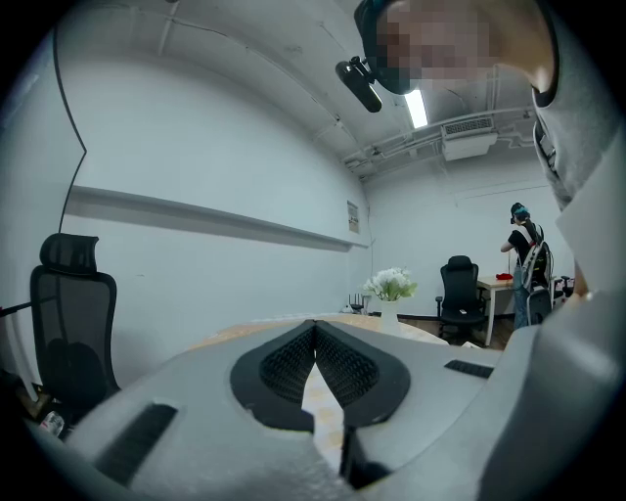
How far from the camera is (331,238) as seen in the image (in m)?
2.052

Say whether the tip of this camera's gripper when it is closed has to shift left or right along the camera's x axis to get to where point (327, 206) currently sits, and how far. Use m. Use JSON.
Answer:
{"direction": "right", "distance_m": 0.178}

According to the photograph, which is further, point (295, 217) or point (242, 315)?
point (295, 217)

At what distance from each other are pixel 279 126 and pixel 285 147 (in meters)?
0.303

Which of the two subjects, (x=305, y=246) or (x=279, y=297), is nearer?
(x=279, y=297)

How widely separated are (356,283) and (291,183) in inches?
79.13

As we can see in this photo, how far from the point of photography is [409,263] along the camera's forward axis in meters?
2.464

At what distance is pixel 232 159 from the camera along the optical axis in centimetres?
105.2

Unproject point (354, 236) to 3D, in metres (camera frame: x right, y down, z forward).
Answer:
(0.716, -0.216, 2.530)

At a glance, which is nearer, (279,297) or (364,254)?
(279,297)

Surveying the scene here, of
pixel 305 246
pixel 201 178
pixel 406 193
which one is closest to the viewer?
pixel 201 178

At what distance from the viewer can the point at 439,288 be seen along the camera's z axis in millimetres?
2082

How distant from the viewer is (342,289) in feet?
7.647

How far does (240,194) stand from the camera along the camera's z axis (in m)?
1.103

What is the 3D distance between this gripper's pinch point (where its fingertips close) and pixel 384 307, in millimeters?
420

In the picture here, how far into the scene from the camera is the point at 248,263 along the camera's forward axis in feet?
4.124

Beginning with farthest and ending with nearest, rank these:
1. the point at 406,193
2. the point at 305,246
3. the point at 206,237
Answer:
the point at 406,193 > the point at 305,246 > the point at 206,237

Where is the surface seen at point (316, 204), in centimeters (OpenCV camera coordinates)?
(3.4, -56.8, 182.8)

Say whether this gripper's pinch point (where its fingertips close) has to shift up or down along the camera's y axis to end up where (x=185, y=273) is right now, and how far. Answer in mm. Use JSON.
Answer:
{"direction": "down", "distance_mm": 128}

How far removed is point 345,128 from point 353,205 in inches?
51.76

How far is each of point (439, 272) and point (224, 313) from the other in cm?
311.0

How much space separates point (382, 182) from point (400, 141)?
0.927 metres

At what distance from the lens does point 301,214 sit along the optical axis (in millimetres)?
1611

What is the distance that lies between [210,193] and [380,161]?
3.059 meters

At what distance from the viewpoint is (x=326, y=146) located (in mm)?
2179

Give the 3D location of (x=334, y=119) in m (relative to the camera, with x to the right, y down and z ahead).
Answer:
(0.268, -1.703, 1.578)

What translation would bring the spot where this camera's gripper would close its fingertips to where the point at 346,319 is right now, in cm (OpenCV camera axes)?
(18.9, 37.0, 71.0)
